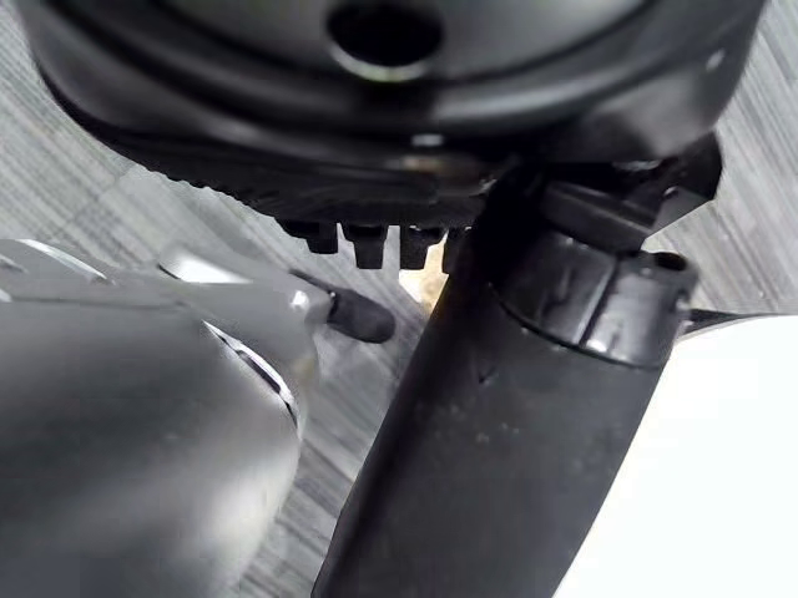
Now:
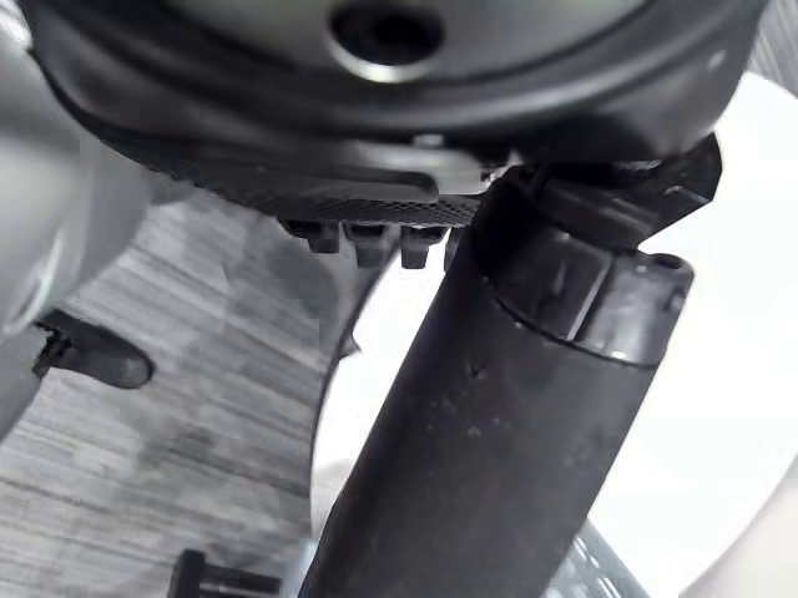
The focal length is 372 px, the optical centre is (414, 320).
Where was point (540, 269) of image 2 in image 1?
on the gripper
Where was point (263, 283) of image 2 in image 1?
[341, 401]
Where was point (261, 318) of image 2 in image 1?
[330, 432]
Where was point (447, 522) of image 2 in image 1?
moved
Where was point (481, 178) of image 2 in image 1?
on the gripper
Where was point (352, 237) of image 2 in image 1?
on the gripper
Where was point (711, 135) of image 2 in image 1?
on the gripper
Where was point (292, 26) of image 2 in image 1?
on the gripper
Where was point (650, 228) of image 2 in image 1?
on the gripper
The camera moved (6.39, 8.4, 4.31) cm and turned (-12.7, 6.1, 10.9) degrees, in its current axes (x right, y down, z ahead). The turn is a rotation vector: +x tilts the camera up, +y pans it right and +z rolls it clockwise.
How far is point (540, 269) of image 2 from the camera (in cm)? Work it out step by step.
In image 1: it moves with the camera, so can't triangulate
Depth: about 6.0 cm
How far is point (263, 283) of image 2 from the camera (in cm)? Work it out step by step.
In image 1: (341, 401)
Lens distortion: small
With the camera's turn undone = (341, 401) rotated by (12.7, -6.1, -10.9) degrees = (311, 335)
Disparity in y = 335 - 283 = 52 px
Pixels from centre = 335 - 320 = 15 px
Depth = (focal length * move down - pixels from centre * move ahead) / disparity = (372 * 8.4 - 15 * 4.31) / 52 = (3124.8 - 64.65) / 52 = 3060.15 / 52 = 58.8 cm
